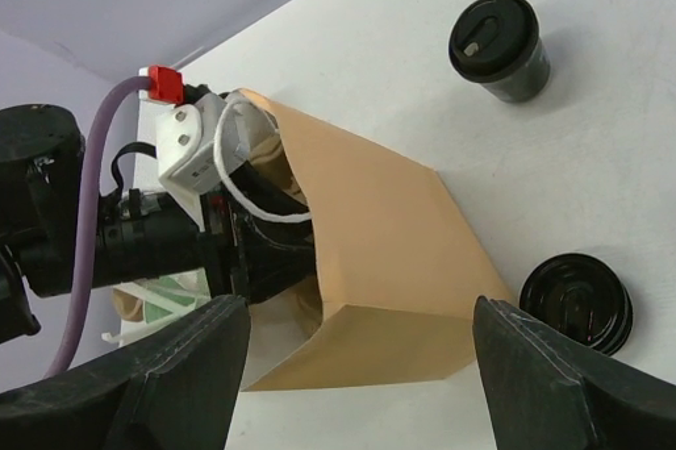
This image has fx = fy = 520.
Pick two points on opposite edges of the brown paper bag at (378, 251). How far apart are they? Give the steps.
Real size ≈ 21.1 cm
Opposite edges: (375, 143), (382, 383)
Size in pixels = √((382 - 375)² + (383 - 143)²) = 240 px
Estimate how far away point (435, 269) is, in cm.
40.9
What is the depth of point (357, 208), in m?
0.371
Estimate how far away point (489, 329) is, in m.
0.135
